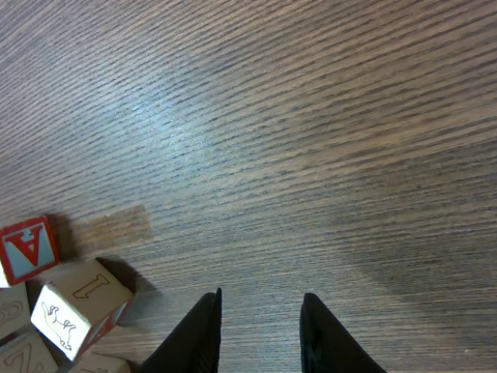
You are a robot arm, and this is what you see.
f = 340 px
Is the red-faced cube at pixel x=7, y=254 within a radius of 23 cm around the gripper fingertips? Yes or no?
Yes
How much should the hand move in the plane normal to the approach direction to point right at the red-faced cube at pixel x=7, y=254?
12.4 cm left; 2.7 cm down
